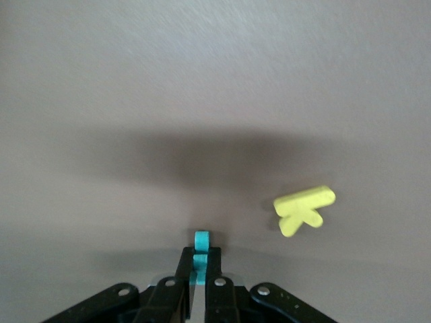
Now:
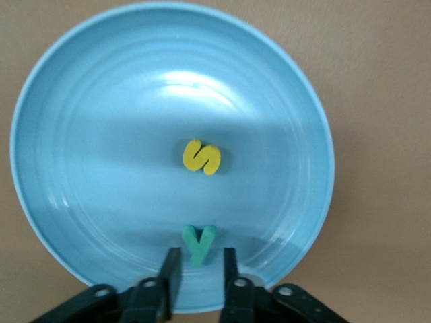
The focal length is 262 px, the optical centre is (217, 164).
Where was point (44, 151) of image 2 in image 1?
out of view
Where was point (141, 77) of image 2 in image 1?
out of view
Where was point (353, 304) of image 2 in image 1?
[63, 165]
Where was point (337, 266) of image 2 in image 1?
[22, 100]
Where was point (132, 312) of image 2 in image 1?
on the gripper
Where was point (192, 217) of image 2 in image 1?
out of view
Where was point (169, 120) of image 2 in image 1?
out of view
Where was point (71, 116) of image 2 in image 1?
out of view
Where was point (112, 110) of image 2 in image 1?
out of view
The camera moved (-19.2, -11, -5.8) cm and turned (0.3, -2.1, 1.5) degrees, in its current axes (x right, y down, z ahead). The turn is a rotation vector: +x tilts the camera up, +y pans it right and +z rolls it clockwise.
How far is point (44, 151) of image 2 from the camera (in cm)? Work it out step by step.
Same point in image 1: out of view, so can't triangulate
Depth ≈ 16.4 cm
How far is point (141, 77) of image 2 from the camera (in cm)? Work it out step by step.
Same point in image 1: out of view, so can't triangulate
Depth ≈ 16.2 cm
